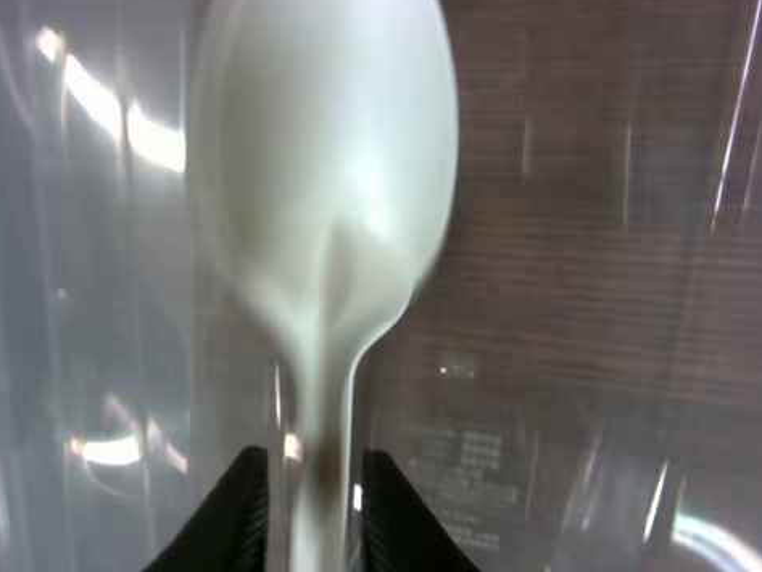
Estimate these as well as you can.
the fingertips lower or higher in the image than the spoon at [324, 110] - lower
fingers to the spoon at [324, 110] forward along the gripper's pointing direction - 8.1 centimetres
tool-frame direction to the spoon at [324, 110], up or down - up
